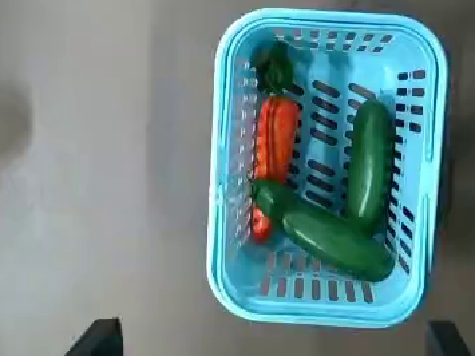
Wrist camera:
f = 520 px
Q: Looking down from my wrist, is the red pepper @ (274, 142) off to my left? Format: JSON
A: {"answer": true}
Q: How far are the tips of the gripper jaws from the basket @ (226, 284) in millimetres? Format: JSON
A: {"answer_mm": 322}
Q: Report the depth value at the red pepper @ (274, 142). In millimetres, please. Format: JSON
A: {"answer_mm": 559}
